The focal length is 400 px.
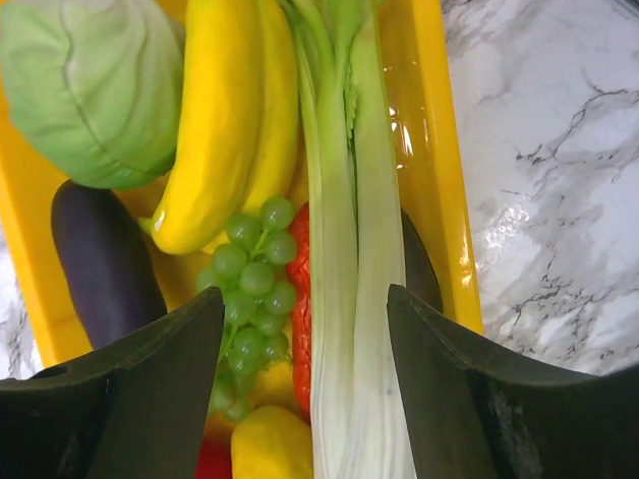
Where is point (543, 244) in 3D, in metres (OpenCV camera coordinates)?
(0.134, 0.003, 0.236)

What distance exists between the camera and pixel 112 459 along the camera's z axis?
69 millimetres

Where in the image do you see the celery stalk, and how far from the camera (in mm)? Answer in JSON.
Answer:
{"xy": [363, 303], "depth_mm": 183}

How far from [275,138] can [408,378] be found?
139 mm

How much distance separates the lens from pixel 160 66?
0.178m

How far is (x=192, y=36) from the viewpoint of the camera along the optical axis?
176 millimetres

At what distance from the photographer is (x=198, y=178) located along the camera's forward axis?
0.186m

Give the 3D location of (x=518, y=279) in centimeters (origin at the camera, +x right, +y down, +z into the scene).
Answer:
(12.1, 2.4, 24.2)

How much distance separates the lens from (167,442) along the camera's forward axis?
0.093 meters

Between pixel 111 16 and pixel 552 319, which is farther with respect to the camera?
pixel 552 319

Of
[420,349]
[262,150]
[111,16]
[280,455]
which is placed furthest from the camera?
[280,455]

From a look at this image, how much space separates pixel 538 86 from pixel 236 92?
168mm

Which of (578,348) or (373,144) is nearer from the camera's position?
(373,144)

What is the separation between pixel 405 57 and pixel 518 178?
0.097m

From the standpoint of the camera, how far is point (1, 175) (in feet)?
0.710

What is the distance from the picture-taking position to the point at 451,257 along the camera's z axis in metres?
0.188

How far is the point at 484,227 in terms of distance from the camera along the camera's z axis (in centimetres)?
24.0

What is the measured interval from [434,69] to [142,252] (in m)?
0.185
